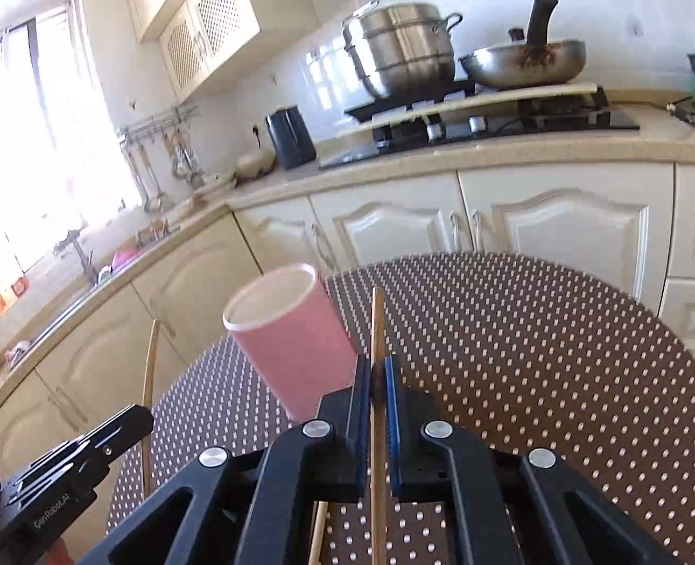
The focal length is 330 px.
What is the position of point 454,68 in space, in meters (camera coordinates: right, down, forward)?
(0.269, -0.567, 0.710)

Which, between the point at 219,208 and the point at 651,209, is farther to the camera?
the point at 219,208

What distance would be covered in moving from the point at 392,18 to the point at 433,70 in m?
0.174

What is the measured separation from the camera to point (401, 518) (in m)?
0.168

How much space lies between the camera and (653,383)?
0.507 feet

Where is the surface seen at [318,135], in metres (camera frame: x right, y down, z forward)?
(-0.146, -0.683, 1.450)

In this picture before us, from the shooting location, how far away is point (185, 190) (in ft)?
4.874

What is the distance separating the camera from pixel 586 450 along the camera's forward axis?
0.150 m

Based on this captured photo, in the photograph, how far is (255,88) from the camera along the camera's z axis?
145.9 centimetres

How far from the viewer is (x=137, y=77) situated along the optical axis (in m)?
1.176

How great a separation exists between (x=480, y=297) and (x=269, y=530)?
12.64 inches

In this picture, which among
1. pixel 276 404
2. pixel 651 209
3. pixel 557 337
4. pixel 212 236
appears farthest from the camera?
pixel 212 236

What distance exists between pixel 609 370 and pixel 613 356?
0.014 m

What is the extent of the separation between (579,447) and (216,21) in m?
1.561

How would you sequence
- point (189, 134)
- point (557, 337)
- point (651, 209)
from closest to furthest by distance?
1. point (557, 337)
2. point (651, 209)
3. point (189, 134)

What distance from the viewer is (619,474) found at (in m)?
0.123

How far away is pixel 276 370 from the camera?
0.770 ft

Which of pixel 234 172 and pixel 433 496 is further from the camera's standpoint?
pixel 234 172

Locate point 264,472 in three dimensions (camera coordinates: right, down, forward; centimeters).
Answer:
(-1.9, 4.2, 6.4)

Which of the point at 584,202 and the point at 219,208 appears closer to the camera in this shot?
the point at 584,202

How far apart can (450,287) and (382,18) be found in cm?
71.0

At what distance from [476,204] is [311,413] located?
49.7 centimetres

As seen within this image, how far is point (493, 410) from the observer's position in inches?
8.32
